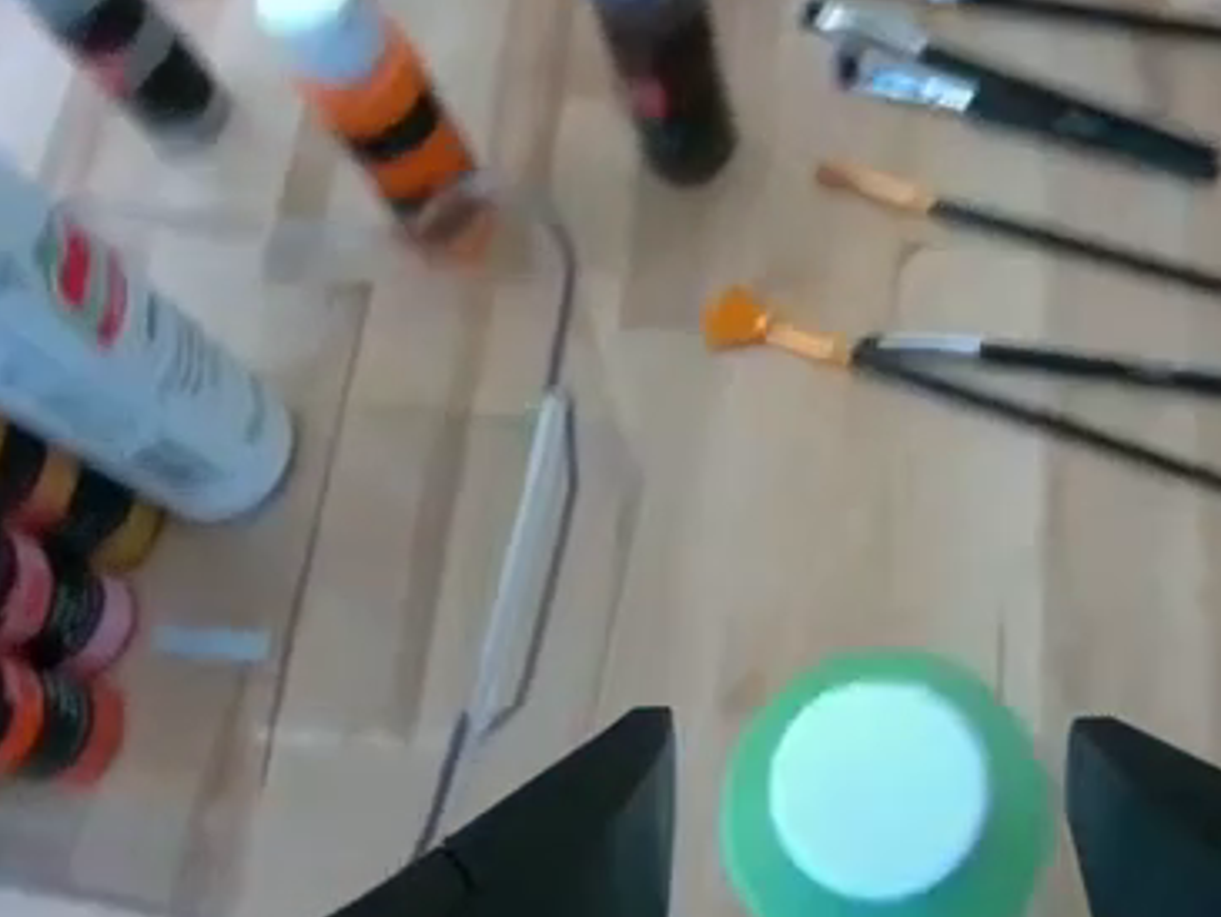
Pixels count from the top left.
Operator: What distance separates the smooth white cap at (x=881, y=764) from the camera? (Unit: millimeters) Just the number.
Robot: 136
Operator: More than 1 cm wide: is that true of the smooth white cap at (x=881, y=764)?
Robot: yes
